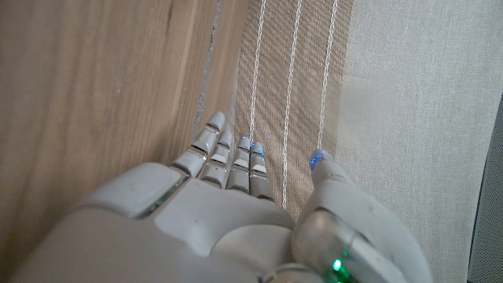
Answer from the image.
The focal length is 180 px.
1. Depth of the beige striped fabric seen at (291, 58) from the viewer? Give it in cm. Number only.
53.1
